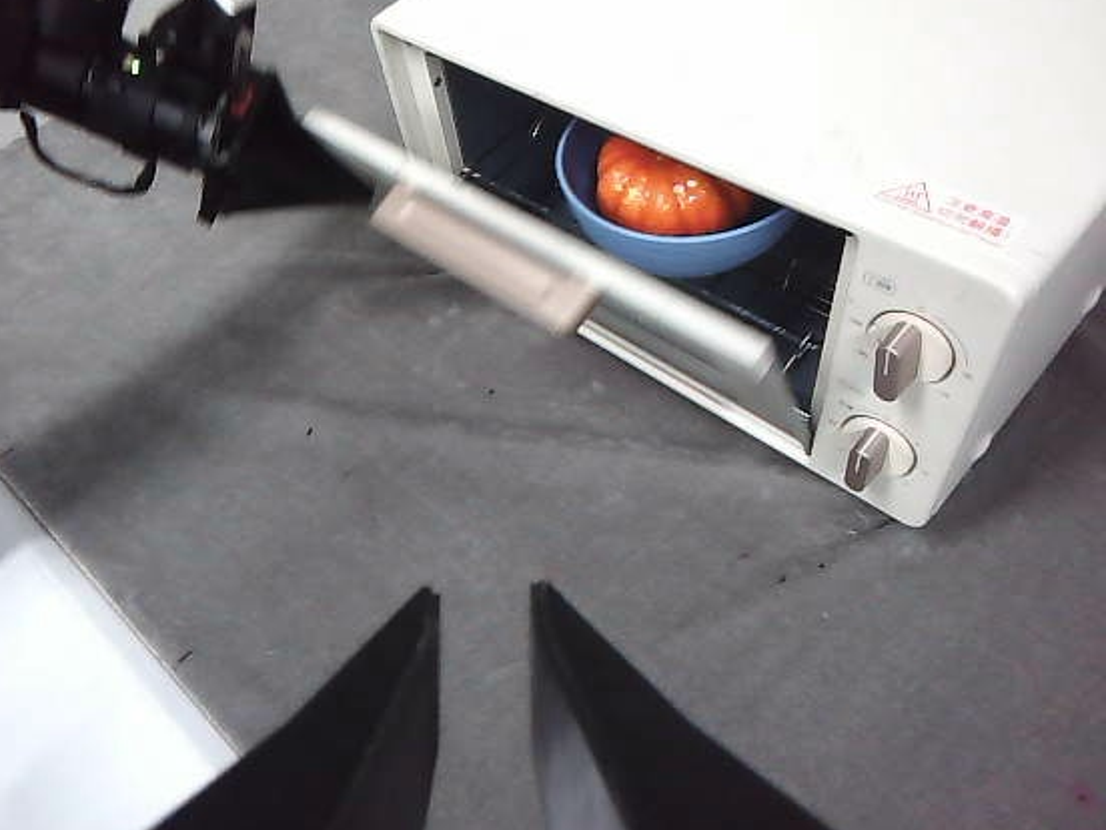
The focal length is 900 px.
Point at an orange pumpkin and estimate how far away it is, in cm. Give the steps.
Pixel: (658, 193)
Opposite edges: (598, 171), (733, 227)
Apparent size = √((733 − 598)² + (227 − 171)²) = 146 px
True size ≈ 7.5 cm
Distance = focal length × true size ÷ apparent size = 900 × 7.5 ÷ 146 = 46.2 cm
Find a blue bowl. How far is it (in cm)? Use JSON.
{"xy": [708, 253], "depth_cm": 43.6}
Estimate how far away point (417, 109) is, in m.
0.533
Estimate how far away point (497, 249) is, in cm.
45.8
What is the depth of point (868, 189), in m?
0.363
